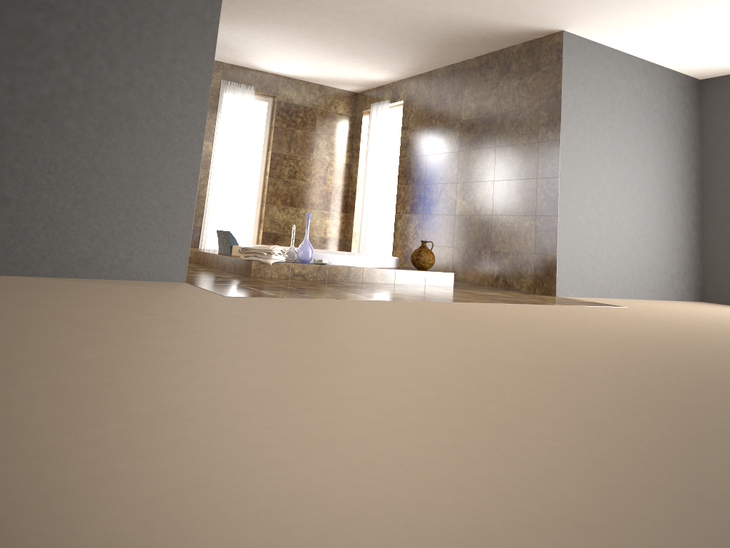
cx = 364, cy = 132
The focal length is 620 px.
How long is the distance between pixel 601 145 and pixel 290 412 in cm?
547

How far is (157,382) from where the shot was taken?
1.36 m

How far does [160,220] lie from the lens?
12.4ft

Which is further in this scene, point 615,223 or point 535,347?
point 615,223

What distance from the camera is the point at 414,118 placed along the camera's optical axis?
7821mm

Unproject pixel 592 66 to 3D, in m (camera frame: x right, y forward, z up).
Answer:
(2.27, 6.13, 0.66)

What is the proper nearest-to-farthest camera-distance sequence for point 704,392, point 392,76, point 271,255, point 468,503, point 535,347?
point 468,503
point 704,392
point 535,347
point 271,255
point 392,76

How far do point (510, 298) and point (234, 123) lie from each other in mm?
4579

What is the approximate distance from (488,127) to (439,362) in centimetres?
493

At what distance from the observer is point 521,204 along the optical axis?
604 cm

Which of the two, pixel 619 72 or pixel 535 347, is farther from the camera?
pixel 619 72

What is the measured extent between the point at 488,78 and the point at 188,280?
4.03 metres

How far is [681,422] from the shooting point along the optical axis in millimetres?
1393

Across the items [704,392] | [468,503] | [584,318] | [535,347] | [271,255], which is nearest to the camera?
[468,503]

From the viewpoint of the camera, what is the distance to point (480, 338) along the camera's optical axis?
246cm

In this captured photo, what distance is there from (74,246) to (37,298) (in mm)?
1020

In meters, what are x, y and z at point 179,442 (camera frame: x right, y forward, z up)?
(-0.30, 0.99, -0.50)

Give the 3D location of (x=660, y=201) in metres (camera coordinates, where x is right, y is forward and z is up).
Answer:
(3.11, 6.49, -0.73)

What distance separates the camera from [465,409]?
1346mm

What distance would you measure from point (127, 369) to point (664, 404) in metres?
1.32

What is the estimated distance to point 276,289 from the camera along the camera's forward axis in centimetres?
385

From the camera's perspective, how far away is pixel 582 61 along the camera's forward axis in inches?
238
